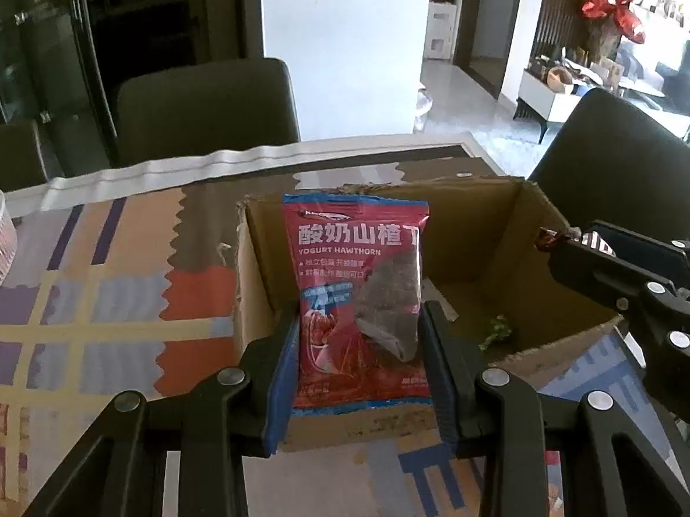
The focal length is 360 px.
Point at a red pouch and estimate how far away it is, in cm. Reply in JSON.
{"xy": [355, 245], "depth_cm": 11.9}
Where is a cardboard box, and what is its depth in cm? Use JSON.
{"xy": [481, 258], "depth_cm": 34.1}
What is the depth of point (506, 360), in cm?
16.1
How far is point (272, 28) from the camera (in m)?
1.090
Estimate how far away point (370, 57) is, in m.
1.250
